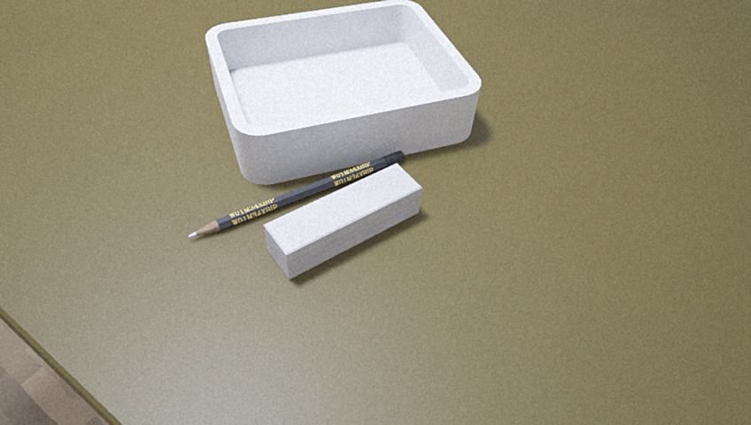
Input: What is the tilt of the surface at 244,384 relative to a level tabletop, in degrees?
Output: 0 deg.
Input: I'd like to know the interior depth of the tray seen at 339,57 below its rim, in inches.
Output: 1.3 in.
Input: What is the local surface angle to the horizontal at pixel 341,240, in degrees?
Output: 90 deg.
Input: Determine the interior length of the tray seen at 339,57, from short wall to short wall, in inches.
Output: 5.7 in.
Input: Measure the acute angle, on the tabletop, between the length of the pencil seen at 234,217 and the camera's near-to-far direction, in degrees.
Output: 56 deg.
